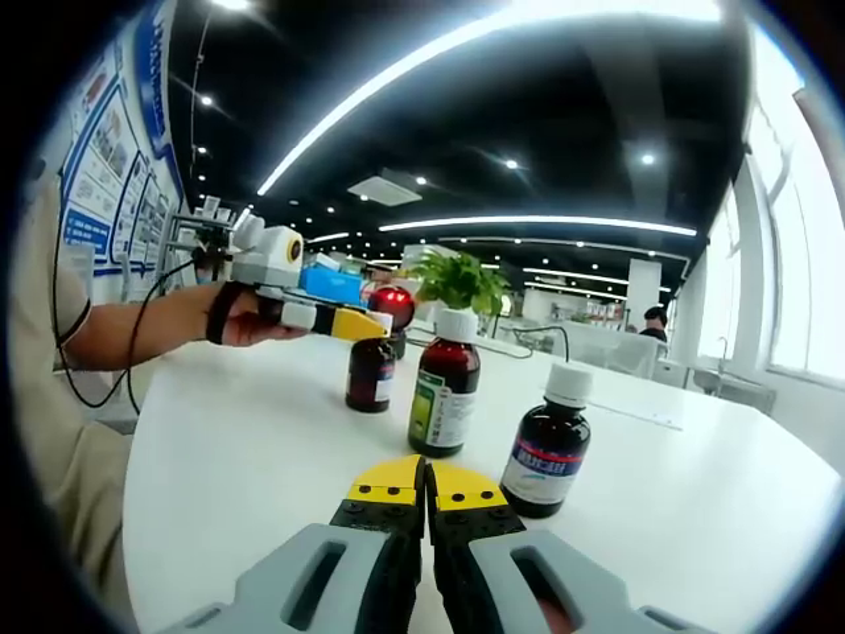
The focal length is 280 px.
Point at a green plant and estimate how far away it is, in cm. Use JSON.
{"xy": [458, 283], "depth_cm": 92.1}
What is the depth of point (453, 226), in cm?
491.0
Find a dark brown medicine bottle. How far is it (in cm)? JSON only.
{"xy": [450, 363], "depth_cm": 19.8}
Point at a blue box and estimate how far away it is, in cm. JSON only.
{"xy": [321, 283], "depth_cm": 69.9}
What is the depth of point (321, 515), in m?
0.115
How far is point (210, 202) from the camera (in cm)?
365.2
